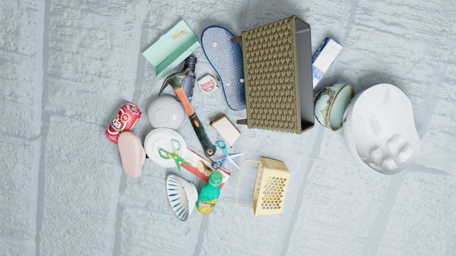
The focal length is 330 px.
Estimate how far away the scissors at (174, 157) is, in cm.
114.0
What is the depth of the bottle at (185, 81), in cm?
111.0
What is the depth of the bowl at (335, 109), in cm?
106.2
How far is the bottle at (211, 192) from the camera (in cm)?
116.0
